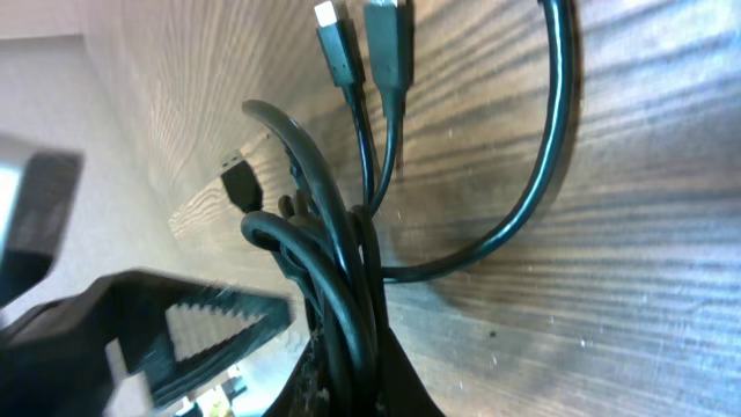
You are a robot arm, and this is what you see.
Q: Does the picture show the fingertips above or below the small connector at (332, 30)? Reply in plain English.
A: In the picture, the fingertips are below the small connector at (332, 30).
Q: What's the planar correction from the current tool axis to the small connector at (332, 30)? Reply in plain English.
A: Go 0.5 inches to the left and 2.9 inches up.
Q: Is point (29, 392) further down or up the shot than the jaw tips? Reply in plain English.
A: In the shot, point (29, 392) appears further down.
